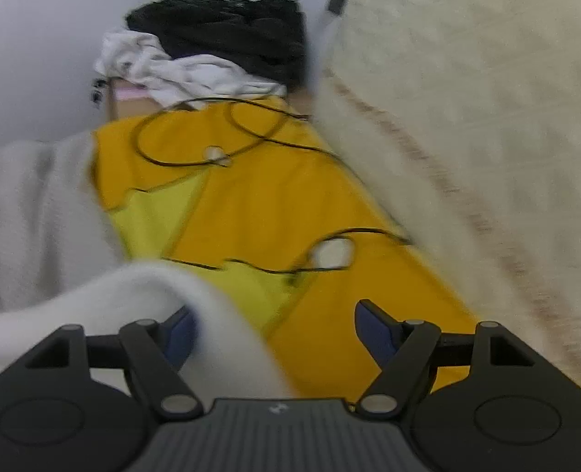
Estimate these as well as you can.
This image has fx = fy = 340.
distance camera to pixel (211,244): 28 cm
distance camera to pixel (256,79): 55 cm
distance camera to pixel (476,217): 26 cm
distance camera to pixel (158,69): 51 cm
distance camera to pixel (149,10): 55 cm
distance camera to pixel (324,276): 27 cm
